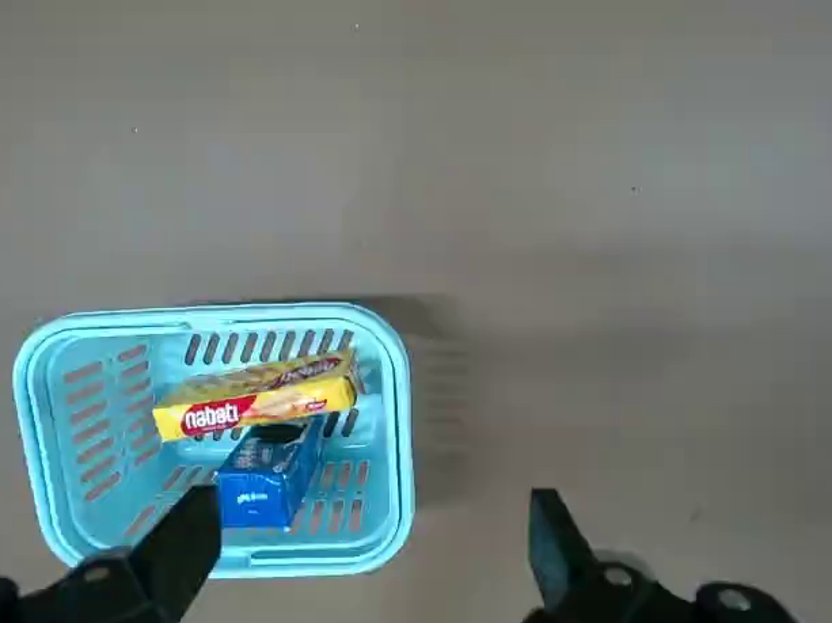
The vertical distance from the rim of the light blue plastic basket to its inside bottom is 17.6 cm.
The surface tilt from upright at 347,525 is 5 deg.
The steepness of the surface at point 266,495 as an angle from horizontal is 2 deg.
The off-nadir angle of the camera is 9 deg.
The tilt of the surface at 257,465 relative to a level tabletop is 87 deg.
